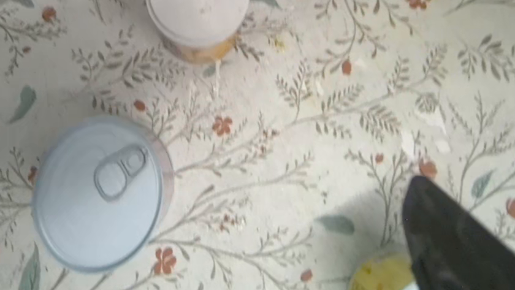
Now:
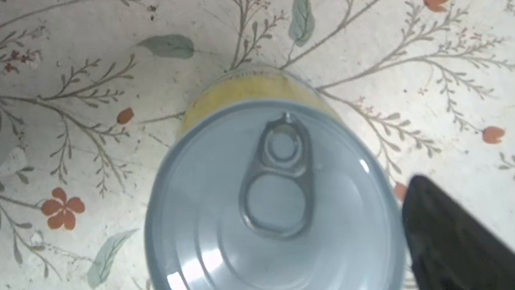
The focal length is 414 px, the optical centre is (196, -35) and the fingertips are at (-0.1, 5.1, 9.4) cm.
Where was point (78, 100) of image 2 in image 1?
[272, 259]
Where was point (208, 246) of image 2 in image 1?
out of view
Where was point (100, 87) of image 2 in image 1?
[288, 250]
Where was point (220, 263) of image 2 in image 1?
out of view
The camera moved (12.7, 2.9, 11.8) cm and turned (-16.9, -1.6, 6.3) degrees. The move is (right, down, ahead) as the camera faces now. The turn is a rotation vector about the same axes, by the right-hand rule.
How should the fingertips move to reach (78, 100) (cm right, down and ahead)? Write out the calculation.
Same point in image 1: (272, 259)
Lens distortion: small
Without the rotation = (272, 259) rotated by (16.9, 1.6, -6.3) degrees = (294, 96)
Disparity in x = 294 - 78 = 216 px
Pixels from centre = 294 - 196 = 98 px
Depth = (focal length × move right - pixels from centre × move ahead) / disparity = (414 × 12.7 - 98 × 11.8) / 216 = (5257.8 - 1156.4) / 216 = 4101.4 / 216 = 19.0 cm
Right of the camera ≈ -5.4 cm
Down from the camera ≈ 5.8 cm
From the fingertips = (right, down, depth) - fingertips = (-5.4, 5.8, 19.0) - (-0.1, 5.1, 9.4) = (-5.3, 0.7, 9.6) cm
Between the fingers? no
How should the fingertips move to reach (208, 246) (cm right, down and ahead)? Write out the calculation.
Same point in image 1: out of view, so can't triangulate
Depth ≈ 12.3 cm
Right of the camera ≈ 0.3 cm
Down from the camera ≈ 7.8 cm
From the fingertips = (right, down, depth) - fingertips = (0.3, 7.8, 12.3) - (-0.1, 5.1, 9.4) = (0.4, 2.7, 2.9) cm
Between the fingers? no
